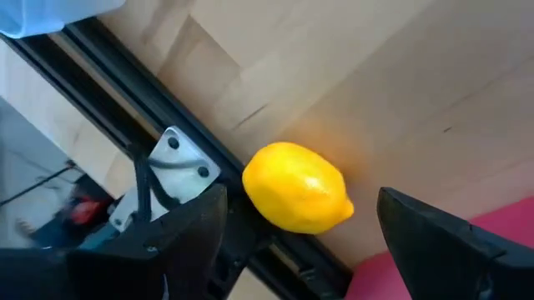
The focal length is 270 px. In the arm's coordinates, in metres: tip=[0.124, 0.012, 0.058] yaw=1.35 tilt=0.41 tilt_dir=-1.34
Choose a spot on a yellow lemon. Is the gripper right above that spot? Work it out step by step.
Yellow lemon: pixel (294, 183)
Going straight down, the gripper lands at: (329, 126)
Gap right in the picture ≈ -0.011 m
Gap up in the picture ≈ -0.021 m
Picture right, in the arm's axes = (cos(yaw), sin(yaw)) = (cos(1.35), sin(1.35)) = (0.219, 0.976)
Picture up, in the arm's axes = (-sin(yaw), cos(yaw)) = (-0.976, 0.219)
Move = gap right * picture right + gap up * picture up = -0.011 * (0.219, 0.976) + (-0.021) * (-0.976, 0.219) = (0.018, -0.015) m
Target = tip + move = (0.124, 0.012) + (0.018, -0.015) = (0.142, -0.003) m
Distance to move = sqrt(0.018^2 + (-0.015)^2) = 0.023 m
Lined up (within 0.02 m)? 0.023 >= 0.02, so no
